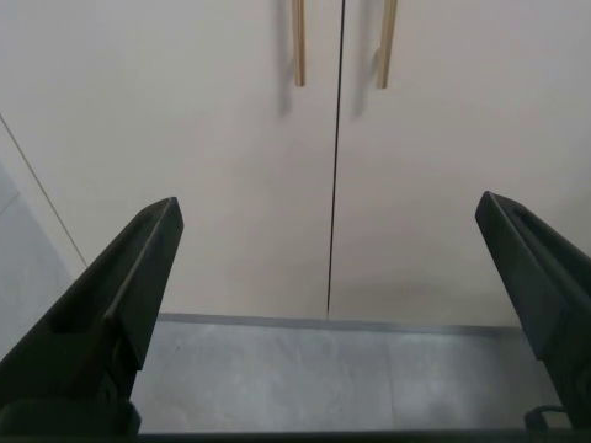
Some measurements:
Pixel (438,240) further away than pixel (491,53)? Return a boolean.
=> True
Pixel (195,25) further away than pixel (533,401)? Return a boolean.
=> False
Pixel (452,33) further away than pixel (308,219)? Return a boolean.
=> False
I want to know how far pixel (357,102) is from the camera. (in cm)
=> 44.2 cm
